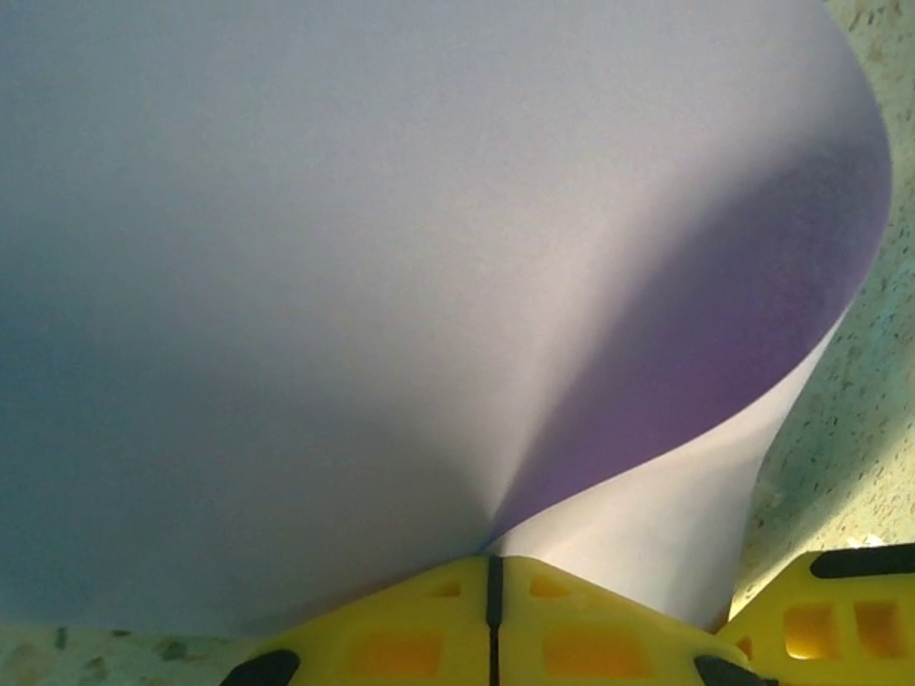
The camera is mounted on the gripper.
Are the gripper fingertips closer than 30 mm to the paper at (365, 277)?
no
